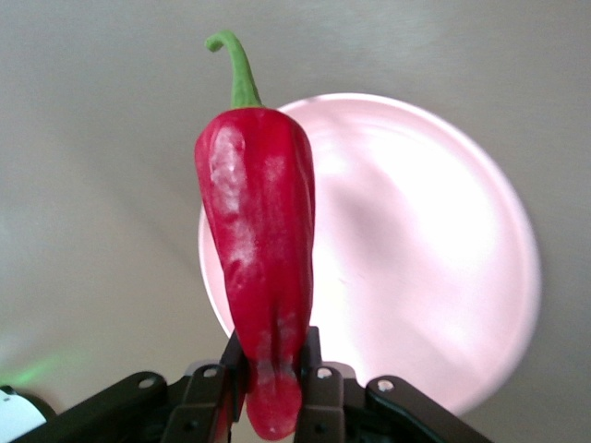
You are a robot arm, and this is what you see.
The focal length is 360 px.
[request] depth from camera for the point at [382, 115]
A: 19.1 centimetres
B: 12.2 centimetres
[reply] A
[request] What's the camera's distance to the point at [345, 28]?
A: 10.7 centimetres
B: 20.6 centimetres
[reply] B
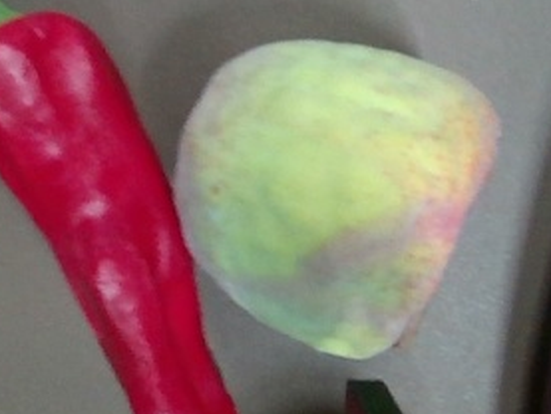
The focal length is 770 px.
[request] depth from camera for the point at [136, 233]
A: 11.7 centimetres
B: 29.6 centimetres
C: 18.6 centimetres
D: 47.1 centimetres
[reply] C
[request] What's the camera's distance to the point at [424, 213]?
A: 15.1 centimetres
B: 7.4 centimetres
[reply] A
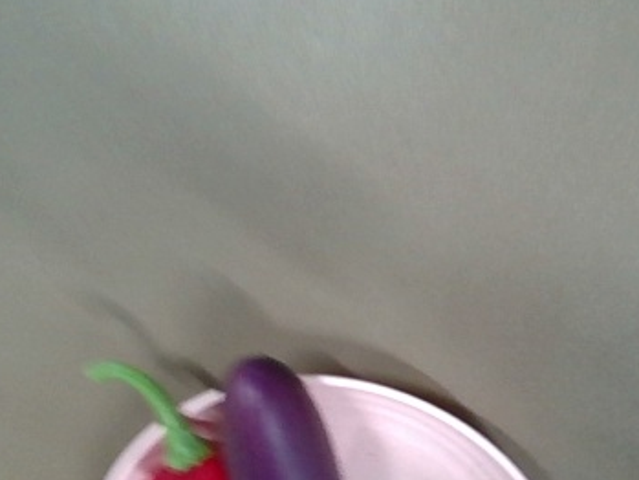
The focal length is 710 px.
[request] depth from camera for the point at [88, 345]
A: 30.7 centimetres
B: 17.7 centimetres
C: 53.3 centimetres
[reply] A
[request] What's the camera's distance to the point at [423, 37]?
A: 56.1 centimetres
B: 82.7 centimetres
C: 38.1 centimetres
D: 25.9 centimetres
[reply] D
